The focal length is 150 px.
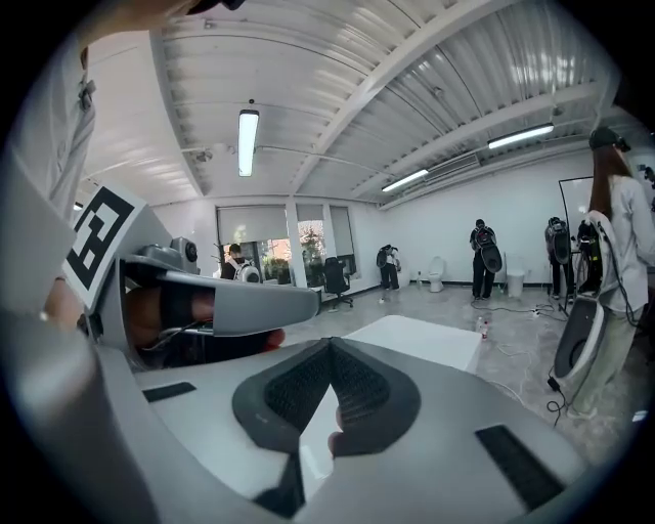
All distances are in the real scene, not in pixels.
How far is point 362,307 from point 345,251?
5.816 feet

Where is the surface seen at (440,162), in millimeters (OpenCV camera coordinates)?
(2351, -2171, 2546)

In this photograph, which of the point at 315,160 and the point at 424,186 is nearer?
the point at 315,160

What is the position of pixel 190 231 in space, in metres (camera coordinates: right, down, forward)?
(-2.744, -0.620, 2.386)

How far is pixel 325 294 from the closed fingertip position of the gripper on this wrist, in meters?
3.712

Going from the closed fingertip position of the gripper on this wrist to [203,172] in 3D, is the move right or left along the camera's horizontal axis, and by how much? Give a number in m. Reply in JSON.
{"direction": "left", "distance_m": 2.127}

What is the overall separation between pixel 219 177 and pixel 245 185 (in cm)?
56.6

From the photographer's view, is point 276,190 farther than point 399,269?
No

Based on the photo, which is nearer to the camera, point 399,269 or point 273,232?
point 273,232

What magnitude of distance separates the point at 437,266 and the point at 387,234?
2041 millimetres

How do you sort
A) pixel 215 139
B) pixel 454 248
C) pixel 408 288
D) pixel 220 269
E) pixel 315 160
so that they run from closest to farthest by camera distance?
1. pixel 215 139
2. pixel 315 160
3. pixel 220 269
4. pixel 454 248
5. pixel 408 288

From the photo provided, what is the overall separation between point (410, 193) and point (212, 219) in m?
4.686

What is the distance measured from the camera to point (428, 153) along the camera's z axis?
208.6cm

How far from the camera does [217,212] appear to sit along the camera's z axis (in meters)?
2.785

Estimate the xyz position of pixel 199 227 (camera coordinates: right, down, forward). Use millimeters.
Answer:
(-2609, -707, 2475)

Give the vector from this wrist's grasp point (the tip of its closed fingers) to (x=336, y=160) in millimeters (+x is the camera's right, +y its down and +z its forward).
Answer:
(90, -1670, 2048)

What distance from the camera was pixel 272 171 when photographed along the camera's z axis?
8.186ft

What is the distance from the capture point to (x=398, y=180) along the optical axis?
290.9 cm

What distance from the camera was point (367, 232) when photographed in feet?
15.081

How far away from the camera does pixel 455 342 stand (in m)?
0.686

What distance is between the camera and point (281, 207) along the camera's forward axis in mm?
3480

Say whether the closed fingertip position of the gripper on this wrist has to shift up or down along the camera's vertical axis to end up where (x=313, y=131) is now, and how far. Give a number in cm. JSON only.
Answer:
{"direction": "up", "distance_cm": 185.6}

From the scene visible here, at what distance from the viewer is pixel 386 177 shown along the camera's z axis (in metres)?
2.963

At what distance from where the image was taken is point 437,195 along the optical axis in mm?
3292

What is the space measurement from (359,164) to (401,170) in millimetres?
983

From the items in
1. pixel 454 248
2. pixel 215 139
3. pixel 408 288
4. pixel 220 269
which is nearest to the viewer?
pixel 215 139

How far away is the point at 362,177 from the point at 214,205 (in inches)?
129.99
